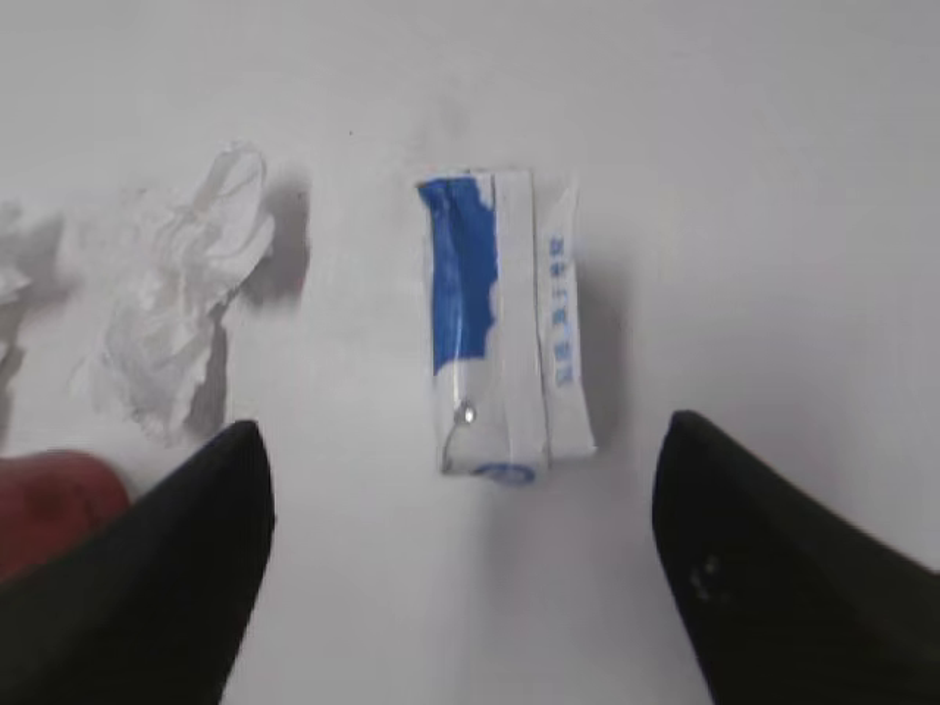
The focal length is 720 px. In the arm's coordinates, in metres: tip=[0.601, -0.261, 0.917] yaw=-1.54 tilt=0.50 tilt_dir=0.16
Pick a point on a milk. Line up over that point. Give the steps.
Milk: pixel (503, 338)
Going straight down, the gripper lands at: (473, 457)
Error right in the image: about 0.007 m
Error up in the image: about 0.024 m
Image right, in the arm's axes = (cos(yaw), sin(yaw)) = (cos(-1.54), sin(-1.54)) = (0.031, -1.000)
Image up, in the arm's axes = (-sin(yaw), cos(yaw)) = (1.000, 0.031)
Move = error right * image right + error up * image up = 0.007 * (0.031, -1.000) + 0.024 * (1.000, 0.031) = (0.024, -0.006) m
New position = tip + move = (0.601, -0.261) + (0.024, -0.006) = (0.625, -0.267) m
Length of the move = sqrt(0.024^2 + (-0.006)^2) = 0.025 m
Lined up before the move (within 0.02 m)? 0.025 >= 0.02, so no
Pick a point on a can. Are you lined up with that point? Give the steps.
Can: pixel (44, 507)
Going straight down, the gripper lands at: (473, 457)
Error right in the image: about -0.126 m
Error up in the image: about -0.020 m
Image right, in the arm's axes = (cos(yaw), sin(yaw)) = (cos(-1.54), sin(-1.54)) = (0.031, -1.000)
Image up, in the arm's axes = (-sin(yaw), cos(yaw)) = (1.000, 0.031)
Move = error right * image right + error up * image up = -0.126 * (0.031, -1.000) + (-0.020) * (1.000, 0.031) = (-0.024, 0.125) m
New position = tip + move = (0.601, -0.261) + (-0.024, 0.125) = (0.577, -0.136) m
Length of the move = sqrt((-0.024)^2 + 0.125^2) = 0.127 m
Lined up (within 0.02 m)? 0.127 >= 0.02, so no
